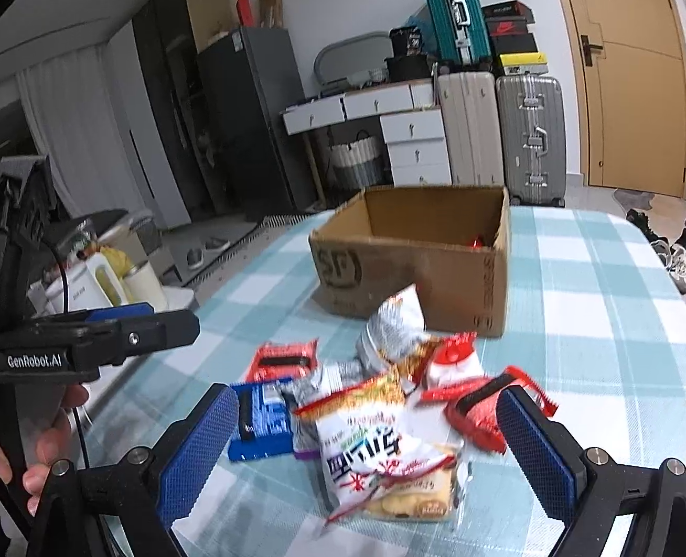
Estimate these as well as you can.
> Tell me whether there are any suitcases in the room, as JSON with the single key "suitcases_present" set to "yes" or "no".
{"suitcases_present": "yes"}
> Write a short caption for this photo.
Snack packets piled on a checked tablecloth
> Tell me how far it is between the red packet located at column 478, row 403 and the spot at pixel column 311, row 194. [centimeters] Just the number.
248
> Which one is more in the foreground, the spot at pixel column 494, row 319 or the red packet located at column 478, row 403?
red packet located at column 478, row 403
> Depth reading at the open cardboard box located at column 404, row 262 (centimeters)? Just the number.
32
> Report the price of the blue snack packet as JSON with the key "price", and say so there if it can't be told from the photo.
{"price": "can't tell from the photo"}
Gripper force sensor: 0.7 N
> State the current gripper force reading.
0.7 N
